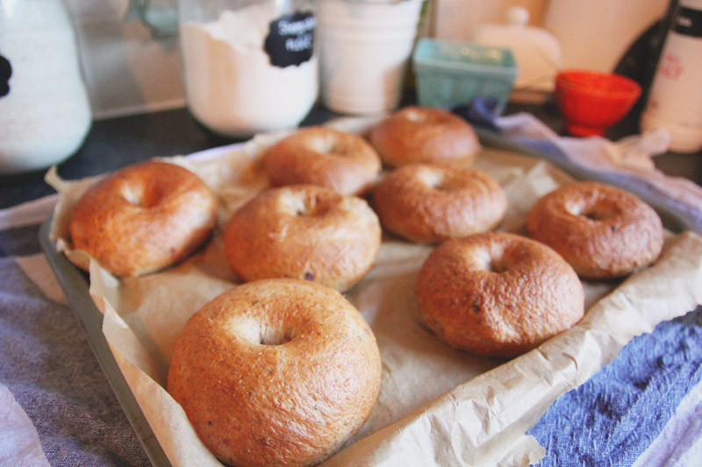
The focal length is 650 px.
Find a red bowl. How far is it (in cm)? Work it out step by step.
Pixel: (594, 100)
Edge pixels: (557, 102), (640, 95)
Apparent size = sqrt((640 - 557)^2 + (102 - 95)^2) = 83 px
True size: about 8.2 cm
Distance from the camera = focal length * true size / apparent size = 650 * 8.2 / 83 = 64.2 cm
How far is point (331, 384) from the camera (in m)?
0.345
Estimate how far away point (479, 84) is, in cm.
64.9
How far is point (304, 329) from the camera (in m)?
0.365
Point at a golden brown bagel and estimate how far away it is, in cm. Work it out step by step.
Pixel: (497, 293)
Edge pixels: (417, 290), (583, 299)
Apparent size = sqrt((583 - 417)^2 + (299 - 290)^2) = 166 px
True size: about 10.5 cm
Distance from the camera = focal length * true size / apparent size = 650 * 10.5 / 166 = 41.1 cm
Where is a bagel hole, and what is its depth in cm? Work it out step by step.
Pixel: (594, 212)
Edge pixels: (569, 209), (615, 213)
Apparent size = sqrt((615 - 569)^2 + (213 - 209)^2) = 46 px
True size: about 3.4 cm
Distance from the camera = focal length * true size / apparent size = 650 * 3.4 / 46 = 48.0 cm
